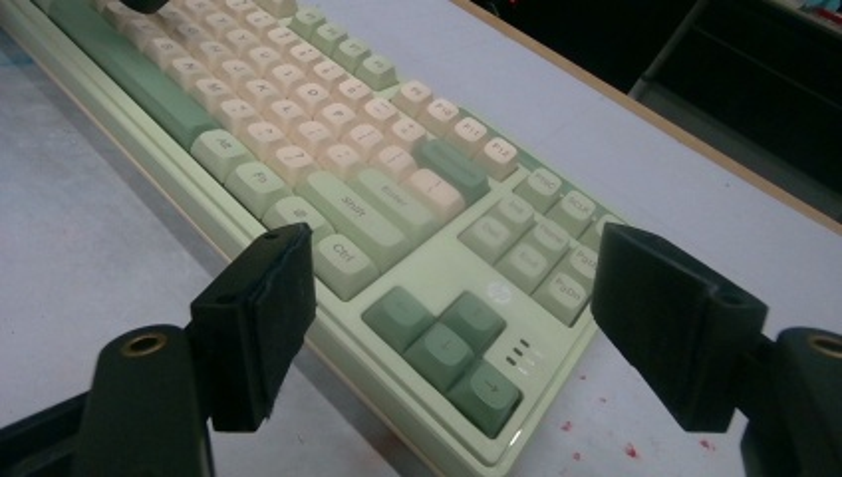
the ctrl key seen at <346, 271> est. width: 23 mm
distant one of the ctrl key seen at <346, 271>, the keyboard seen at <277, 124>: The keyboard
